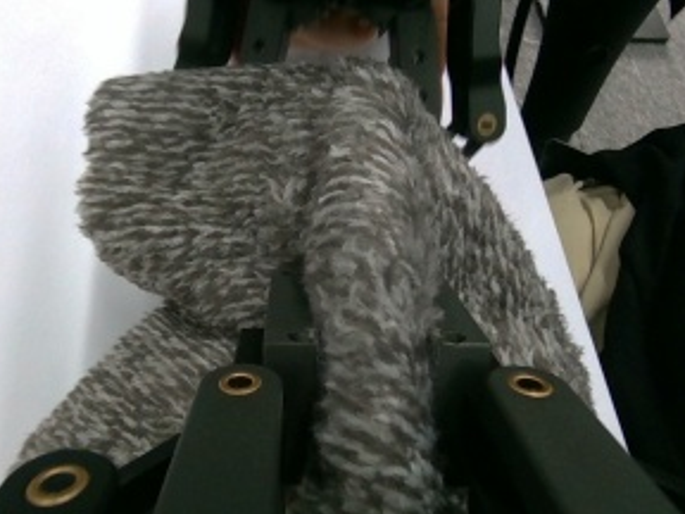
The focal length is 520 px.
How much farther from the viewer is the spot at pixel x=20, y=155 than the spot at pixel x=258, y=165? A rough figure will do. by 0.10 m
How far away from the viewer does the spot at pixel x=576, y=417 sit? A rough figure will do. Somewhere near 0.07 m.
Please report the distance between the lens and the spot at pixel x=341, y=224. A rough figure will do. About 0.08 m from the camera.
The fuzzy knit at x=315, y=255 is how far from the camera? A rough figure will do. It's 0.08 m away.
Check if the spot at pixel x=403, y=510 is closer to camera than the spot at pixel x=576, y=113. Yes.
